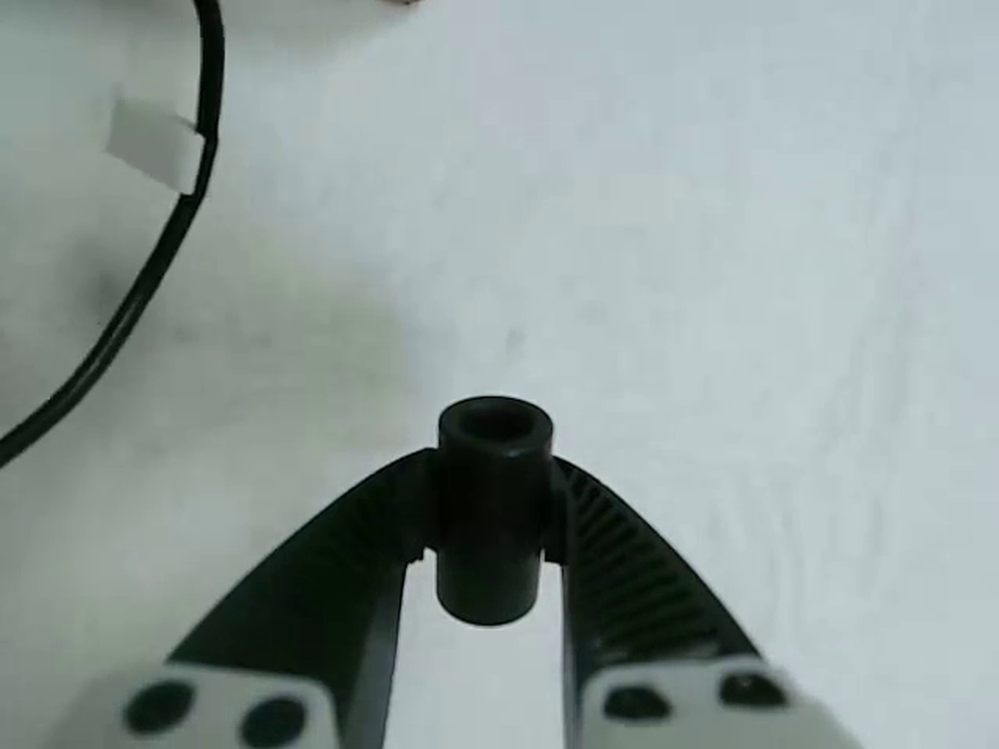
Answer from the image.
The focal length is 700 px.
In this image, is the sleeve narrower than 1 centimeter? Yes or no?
No.
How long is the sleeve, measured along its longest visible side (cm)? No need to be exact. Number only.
4
